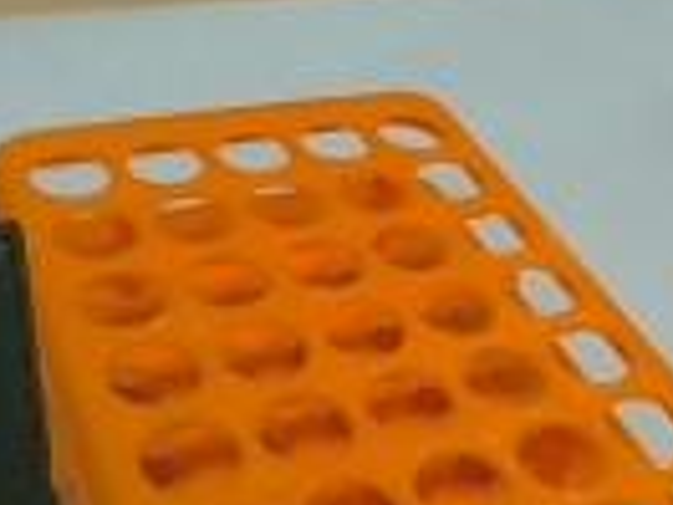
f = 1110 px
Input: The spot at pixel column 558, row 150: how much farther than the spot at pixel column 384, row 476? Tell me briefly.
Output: 18.6 cm.
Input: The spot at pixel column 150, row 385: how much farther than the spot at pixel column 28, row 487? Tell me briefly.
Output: 13.7 cm.
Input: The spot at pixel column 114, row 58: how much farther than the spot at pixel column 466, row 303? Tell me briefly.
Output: 15.1 cm.
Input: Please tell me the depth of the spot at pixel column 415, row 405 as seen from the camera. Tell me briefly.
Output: The spot at pixel column 415, row 405 sits about 23.0 cm away.
